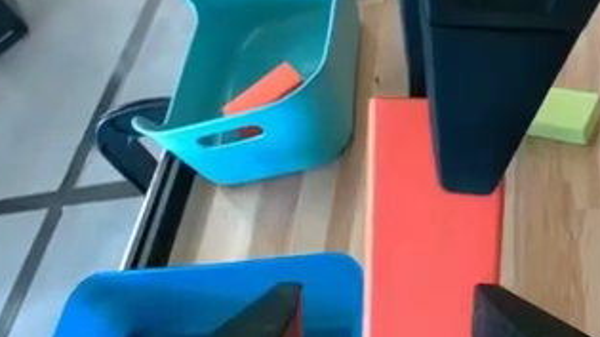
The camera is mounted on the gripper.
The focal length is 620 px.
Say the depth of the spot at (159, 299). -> 0.370m
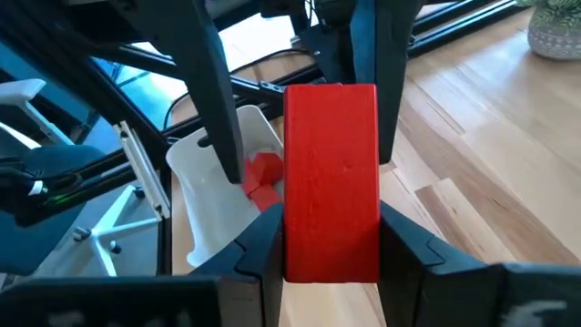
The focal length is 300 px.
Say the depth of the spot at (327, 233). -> 0.088m
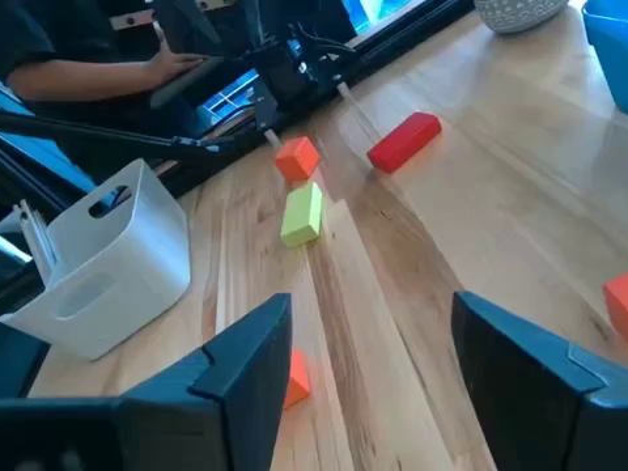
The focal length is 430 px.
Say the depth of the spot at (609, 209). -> 0.214m
